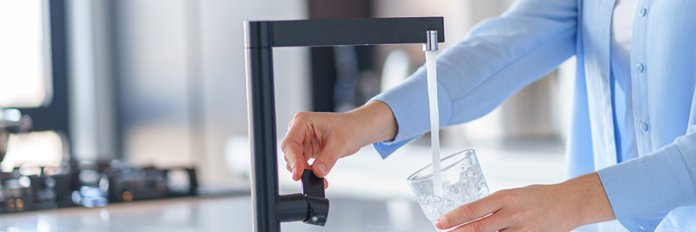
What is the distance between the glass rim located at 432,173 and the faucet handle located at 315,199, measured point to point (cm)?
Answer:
I get 13.1cm.
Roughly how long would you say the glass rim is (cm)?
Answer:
It's 8.2cm long.
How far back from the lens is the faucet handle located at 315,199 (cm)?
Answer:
Roughly 99.1cm.
